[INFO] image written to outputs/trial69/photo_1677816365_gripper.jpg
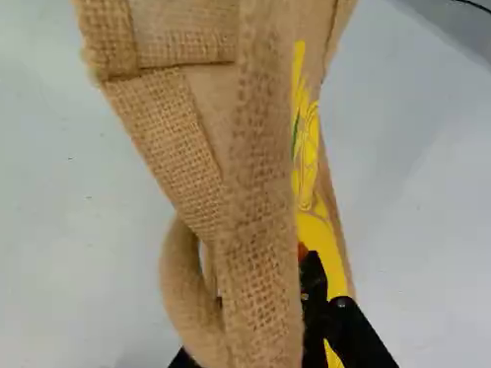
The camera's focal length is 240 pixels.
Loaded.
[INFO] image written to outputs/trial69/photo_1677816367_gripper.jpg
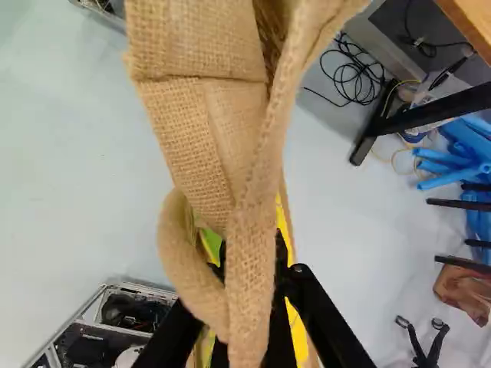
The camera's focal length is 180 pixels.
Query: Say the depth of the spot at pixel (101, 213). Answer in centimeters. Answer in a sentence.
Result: In this image, the depth of the spot at pixel (101, 213) is roughly 79.9 centimeters.
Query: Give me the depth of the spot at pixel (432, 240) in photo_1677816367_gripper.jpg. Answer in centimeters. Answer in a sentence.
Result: The distance between the lens and the spot at pixel (432, 240) in photo_1677816367_gripper.jpg is 123.6 centimeters.
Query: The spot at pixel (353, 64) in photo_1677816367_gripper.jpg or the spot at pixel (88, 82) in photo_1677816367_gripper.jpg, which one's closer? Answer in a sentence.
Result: Between the spot at pixel (88, 82) in photo_1677816367_gripper.jpg and the spot at pixel (353, 64) in photo_1677816367_gripper.jpg, the one more in the foreground is the spot at pixel (88, 82) in photo_1677816367_gripper.jpg.
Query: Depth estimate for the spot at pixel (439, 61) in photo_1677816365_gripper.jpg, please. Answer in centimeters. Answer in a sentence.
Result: Looking through the camera, the spot at pixel (439, 61) in photo_1677816365_gripper.jpg is about 51.9 centimeters away.
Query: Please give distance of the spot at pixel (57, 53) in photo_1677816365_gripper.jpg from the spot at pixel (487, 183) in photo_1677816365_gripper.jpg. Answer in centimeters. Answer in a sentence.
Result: The spot at pixel (57, 53) in photo_1677816365_gripper.jpg and the spot at pixel (487, 183) in photo_1677816365_gripper.jpg sit about 107.4 centimeters from each other.
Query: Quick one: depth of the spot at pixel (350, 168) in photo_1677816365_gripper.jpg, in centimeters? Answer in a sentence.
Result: In camera coordinates, the spot at pixel (350, 168) in photo_1677816365_gripper.jpg has a depth of 55.0 centimeters.
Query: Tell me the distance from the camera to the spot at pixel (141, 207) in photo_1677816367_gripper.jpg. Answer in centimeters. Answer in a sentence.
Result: The range from the camera to the spot at pixel (141, 207) in photo_1677816367_gripper.jpg is 83.2 centimeters.
